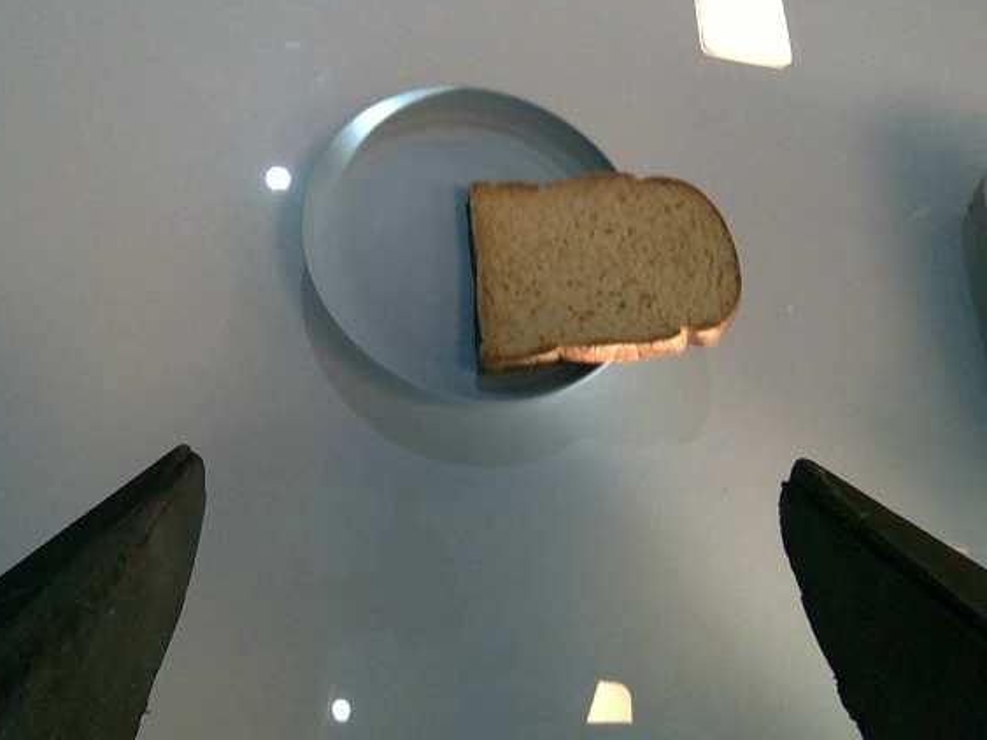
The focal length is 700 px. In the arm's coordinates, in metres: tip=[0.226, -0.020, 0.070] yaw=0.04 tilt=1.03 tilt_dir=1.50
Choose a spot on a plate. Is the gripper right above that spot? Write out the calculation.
Plate: at (383, 234)
Going straight down, the gripper lands at: (333, 629)
Gap right in the image ≈ 0.012 m
Gap up in the image ≈ 0.208 m
Image right, in the arm's axes = (cos(yaw), sin(yaw)) = (cos(0.04), sin(0.04)) = (0.999, 0.040)
Image up, in the arm's axes = (-sin(yaw), cos(yaw)) = (-0.040, 0.999)
Move = gap right × image right + gap up × image up = 0.012 × (0.999, 0.040) + 0.208 × (-0.040, 0.999) = (0.004, 0.208) m
Goal = tip + move = (0.226, -0.020) + (0.004, 0.208) = (0.230, 0.188) m
Distance to move = √(0.004² + 0.208²) = 0.208 m
Lined up (within 0.02 m)? 0.208 ≥ 0.02, so no
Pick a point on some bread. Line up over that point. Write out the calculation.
Bread: at (602, 267)
Going straight down, the gripper lands at: (333, 629)
Gap right in the image ≈ 0.127 m
Gap up in the image ≈ 0.180 m
Image right, in the arm's axes = (cos(yaw), sin(yaw)) = (cos(0.04), sin(0.04)) = (0.999, 0.040)
Image up, in the arm's axes = (-sin(yaw), cos(yaw)) = (-0.040, 0.999)
Move = gap right × image right + gap up × image up = 0.127 × (0.999, 0.040) + 0.180 × (-0.040, 0.999) = (0.120, 0.185) m
Goal = tip + move = (0.226, -0.020) + (0.120, 0.185) = (0.346, 0.165) m
Distance to move = √(0.120² + 0.185²) = 0.221 m
Lined up before the move (within 0.02 m)? 0.221 ≥ 0.02, so no
